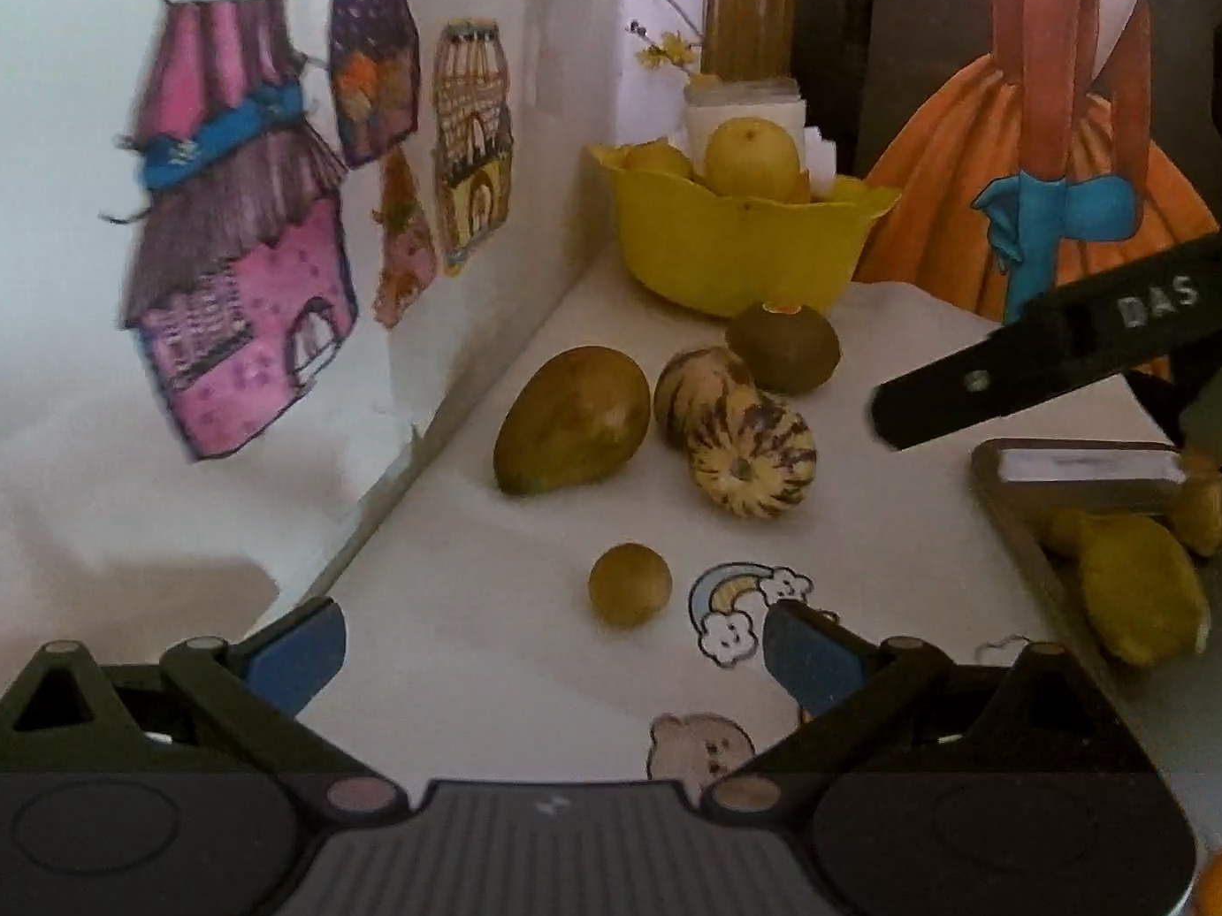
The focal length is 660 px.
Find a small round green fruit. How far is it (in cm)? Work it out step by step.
Pixel: (630, 586)
Edges: (624, 543), (635, 629)
Size in pixels = √((635 − 624)² + (629 − 543)²) = 87 px
Actual size ≈ 2.8 cm
Distance = focal length × actual size ÷ size in pixels = 660 × 2.8 ÷ 87 = 21.2 cm
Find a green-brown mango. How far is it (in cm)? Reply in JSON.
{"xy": [573, 421], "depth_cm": 24.7}
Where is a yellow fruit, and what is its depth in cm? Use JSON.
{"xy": [752, 157], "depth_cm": 31.4}
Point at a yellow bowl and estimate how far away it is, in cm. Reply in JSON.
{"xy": [735, 248], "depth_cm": 36.1}
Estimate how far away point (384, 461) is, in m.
0.214
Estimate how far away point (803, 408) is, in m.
0.334
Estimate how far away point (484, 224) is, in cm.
27.2
